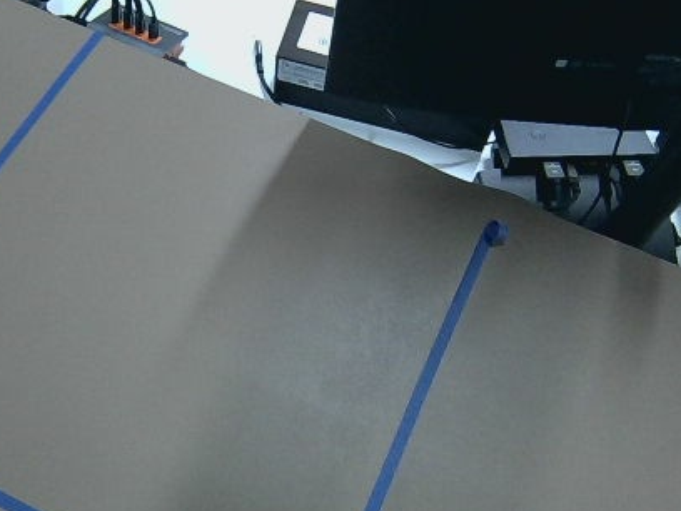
What is the distance between the camera and the surface at (621, 44)?
604 mm

What's the distance from my viewpoint to the surface at (486, 456)?
564 mm

From where this photo was taken, how far away is the surface at (488, 157)?
796 mm

What's the distance from my viewpoint to the surface at (648, 384)?
606 mm

How far into the scene is the surface at (503, 244), counting from the camera?
652 mm

I'm wondering how far the surface at (648, 384) is from the surface at (486, 456).
143 mm

